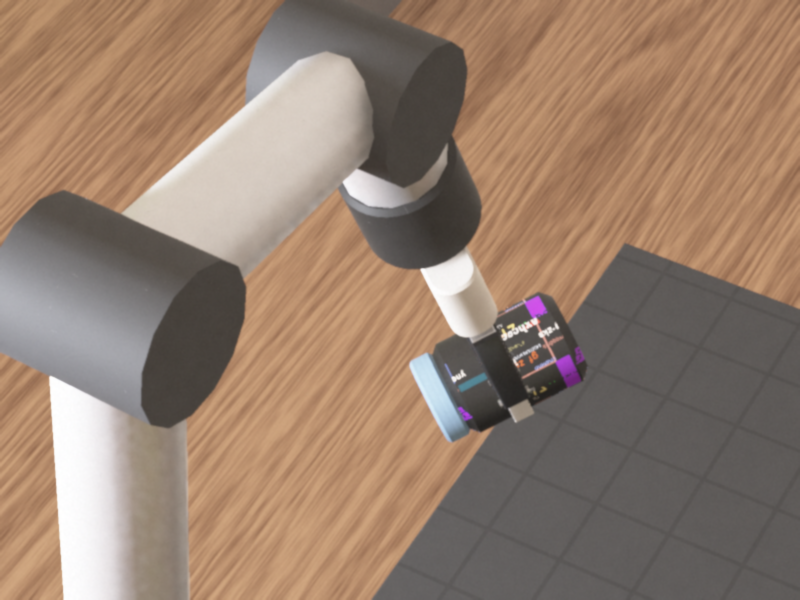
Q1. What's the z-distance of the jar at pixel (530, 351) from the camera?
A1. About 4.8 feet

Q2. Can you tell how far the spot at (220, 199) is from the camera?
A2. About 3.5 feet

Q3. Which is closer to the camera if you compare the spot at (127, 58) and the spot at (184, 363)?
A3. The spot at (184, 363)

